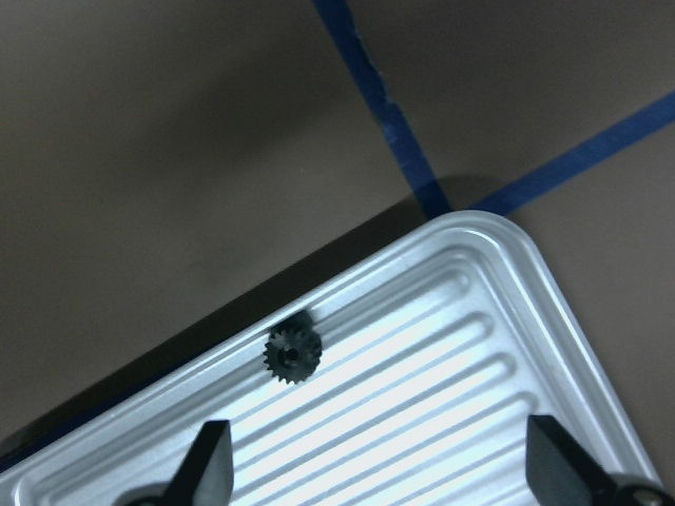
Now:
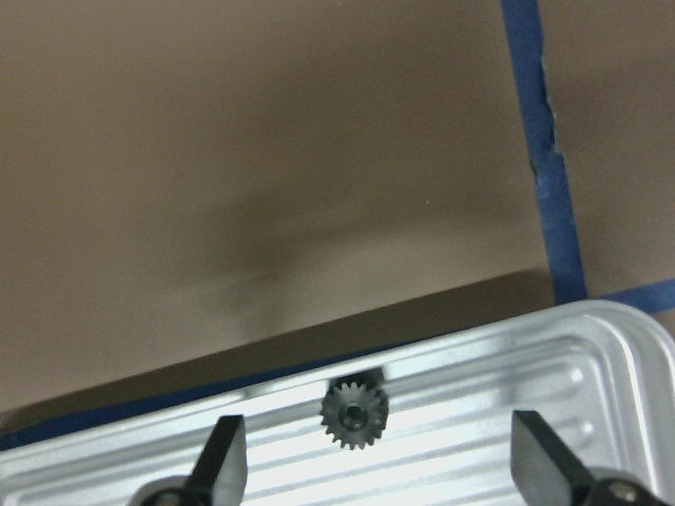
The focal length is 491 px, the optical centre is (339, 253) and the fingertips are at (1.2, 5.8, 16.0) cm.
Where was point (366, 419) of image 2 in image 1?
[300, 357]
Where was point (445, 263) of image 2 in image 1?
[332, 213]
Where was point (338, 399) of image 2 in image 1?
[275, 345]
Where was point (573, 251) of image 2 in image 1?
[429, 178]
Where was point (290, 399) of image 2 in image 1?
[242, 357]
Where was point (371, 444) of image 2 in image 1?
[311, 376]
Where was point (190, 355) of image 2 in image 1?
[153, 345]
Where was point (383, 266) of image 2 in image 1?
[284, 229]
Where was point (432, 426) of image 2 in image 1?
[361, 350]
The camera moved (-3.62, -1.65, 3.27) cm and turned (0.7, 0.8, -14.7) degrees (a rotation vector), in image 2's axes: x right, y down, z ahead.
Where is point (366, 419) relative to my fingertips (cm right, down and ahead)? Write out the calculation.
Match in image 1: (300, 357)
Lens distortion: small
With the camera's turn undone = (300, 357) rotated by (-0.7, -0.8, 14.7) degrees = (267, 349)
Disparity in x = 267 − 366 = -99 px
Pixels from centre = 267 − 339 = -72 px
Depth = (focal length × move right − pixels from centre × move ahead) / disparity = (491 × (-3.62) − (-72) × 3.27) / (-99) = (-1777.42 − (-235.44)) / (-99) = -1541.98 / (-99) = 15.6 cm
Right of the camera = (x − centre x) × depth / focal length = (366 − 339) × 15.6 / 491 = 0.9 cm
Down from the camera = (y − centre y) × depth / focal length = (419 − 253) × 15.6 / 491 = 5.3 cm
From the fingertips = (right, down, depth) − fingertips = (0.9, 5.3, 15.6) − (1.2, 5.8, 16.0) = (-0.3, -0.5, -0.4) cm
Would closing now pinch that exact spot? yes
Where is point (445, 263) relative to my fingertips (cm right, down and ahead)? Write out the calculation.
Match in image 1: (332, 213)
Lens distortion: small
With the camera's turn undone = (332, 213) rotated by (-0.7, -0.8, 14.7) degrees = (335, 218)
Disparity in x = 335 − 445 = -110 px
Pixels from centre = 335 − 339 = -4 px
Depth = (focal length × move right − pixels from centre × move ahead) / disparity = (491 × (-3.62) − (-4) × 3.27) / (-110) = (-1777.42 − (-13.08)) / (-110) = -1764.34 / (-110) = 16.0 cm
Right of the camera = (x − centre x) × depth / focal length = (445 − 339) × 16.0 / 491 = 3.5 cm
Down from the camera = (y − centre y) × depth / focal length = (263 − 253) × 16.0 / 491 = 0.3 cm
From the fingertips = (right, down, depth) − fingertips = (3.5, 0.3, 16.0) − (1.2, 5.8, 16.0) = (2.3, -5.5, 0.0) cm
Would closing now pinch that exact spot? no
